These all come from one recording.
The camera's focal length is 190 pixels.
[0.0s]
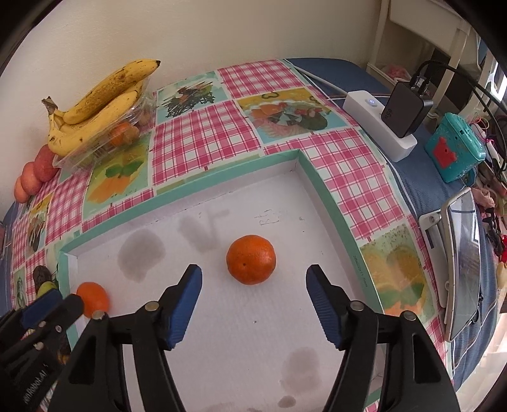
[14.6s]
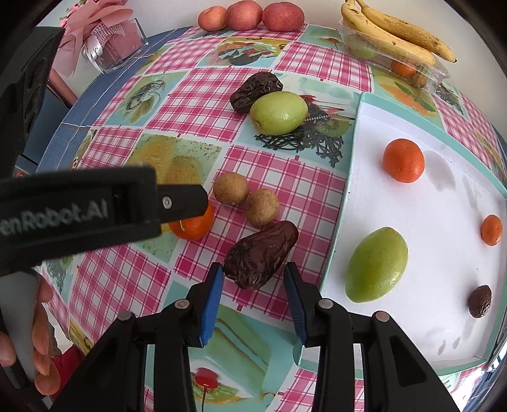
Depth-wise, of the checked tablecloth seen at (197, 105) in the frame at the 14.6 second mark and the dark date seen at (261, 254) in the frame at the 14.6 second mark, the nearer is the dark date.
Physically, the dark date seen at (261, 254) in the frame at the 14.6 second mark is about 2.1 in in length.
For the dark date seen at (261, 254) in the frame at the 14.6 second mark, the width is 1.2 in.
